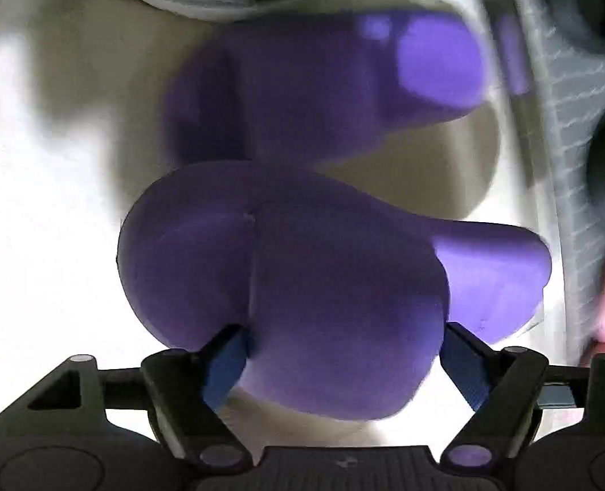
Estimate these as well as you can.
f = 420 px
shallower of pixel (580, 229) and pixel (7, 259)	Pixel (7, 259).
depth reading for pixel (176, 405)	7.5 cm.
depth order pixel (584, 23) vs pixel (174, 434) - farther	Pixel (584, 23).
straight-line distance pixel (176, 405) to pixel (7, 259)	23.0 cm.
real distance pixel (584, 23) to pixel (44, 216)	42.4 cm.
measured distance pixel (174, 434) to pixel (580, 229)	37.7 cm.
